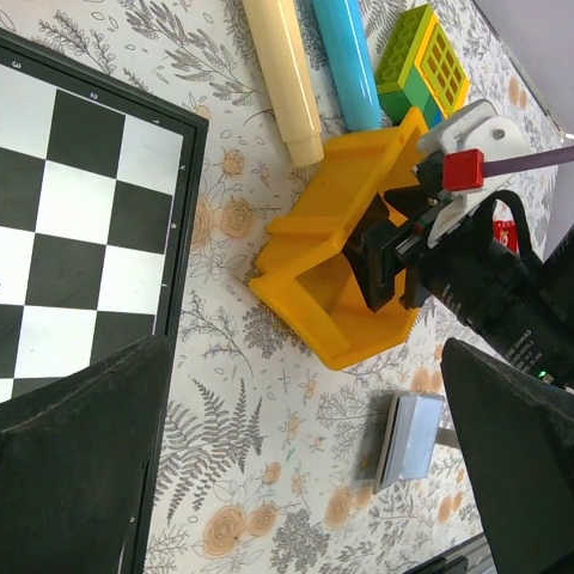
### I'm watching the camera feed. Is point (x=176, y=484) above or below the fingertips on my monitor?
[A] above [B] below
[B]

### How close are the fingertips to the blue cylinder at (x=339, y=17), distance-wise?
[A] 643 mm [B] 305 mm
[B]

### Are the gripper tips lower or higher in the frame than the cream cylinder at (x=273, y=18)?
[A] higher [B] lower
[B]

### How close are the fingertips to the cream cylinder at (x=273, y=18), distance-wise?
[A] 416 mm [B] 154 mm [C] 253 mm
[C]

